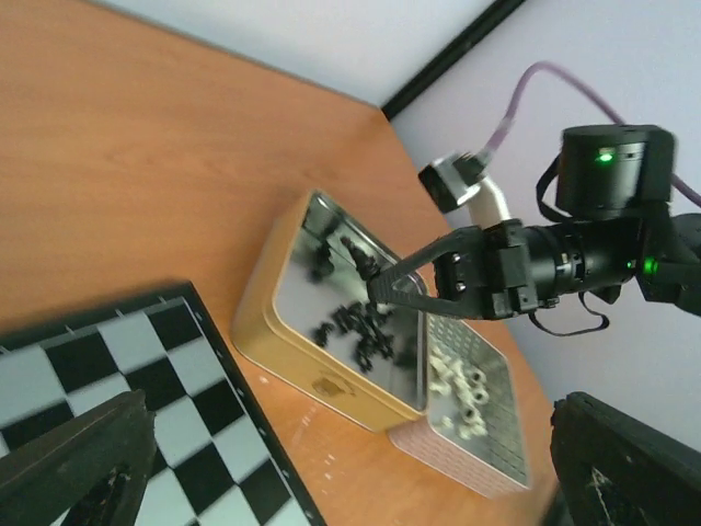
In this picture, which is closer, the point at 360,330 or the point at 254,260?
the point at 254,260

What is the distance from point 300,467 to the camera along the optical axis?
0.329 m

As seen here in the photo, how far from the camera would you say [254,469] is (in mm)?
285

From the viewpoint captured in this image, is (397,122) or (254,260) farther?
(397,122)

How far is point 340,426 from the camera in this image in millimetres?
378

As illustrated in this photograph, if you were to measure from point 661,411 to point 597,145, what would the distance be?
1.994 feet

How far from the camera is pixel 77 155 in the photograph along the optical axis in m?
0.329

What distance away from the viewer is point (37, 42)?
0.357 meters

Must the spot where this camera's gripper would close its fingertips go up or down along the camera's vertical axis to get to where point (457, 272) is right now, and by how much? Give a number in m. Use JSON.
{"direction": "up", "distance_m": 0.029}

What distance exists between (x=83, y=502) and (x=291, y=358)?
0.846ft

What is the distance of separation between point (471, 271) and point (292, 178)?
28.9 centimetres

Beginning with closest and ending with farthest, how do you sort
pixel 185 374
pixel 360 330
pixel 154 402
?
pixel 154 402 → pixel 185 374 → pixel 360 330

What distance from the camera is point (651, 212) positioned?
0.297 meters

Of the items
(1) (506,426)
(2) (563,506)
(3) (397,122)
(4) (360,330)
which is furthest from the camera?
(3) (397,122)

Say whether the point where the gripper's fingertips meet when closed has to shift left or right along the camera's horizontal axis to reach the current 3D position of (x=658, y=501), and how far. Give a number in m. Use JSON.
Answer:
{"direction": "right", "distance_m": 0.044}

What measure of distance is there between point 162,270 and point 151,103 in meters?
0.187

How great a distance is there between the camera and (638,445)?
6.7 cm

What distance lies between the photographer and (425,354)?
17.08 inches

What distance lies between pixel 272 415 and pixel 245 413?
0.038 m

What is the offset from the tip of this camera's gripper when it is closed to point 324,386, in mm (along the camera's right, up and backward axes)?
(-20, -67, -264)

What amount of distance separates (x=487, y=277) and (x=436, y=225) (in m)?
0.473

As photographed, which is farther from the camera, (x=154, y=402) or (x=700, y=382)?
(x=700, y=382)

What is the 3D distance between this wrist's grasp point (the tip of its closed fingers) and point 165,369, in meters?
0.220

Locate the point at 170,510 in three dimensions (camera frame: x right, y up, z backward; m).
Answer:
(-0.099, -0.138, -0.238)

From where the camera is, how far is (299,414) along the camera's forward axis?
0.354m

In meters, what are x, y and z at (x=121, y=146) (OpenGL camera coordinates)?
(-0.193, 0.101, -0.363)

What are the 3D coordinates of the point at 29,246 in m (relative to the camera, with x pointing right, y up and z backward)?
(-0.204, 0.012, -0.272)
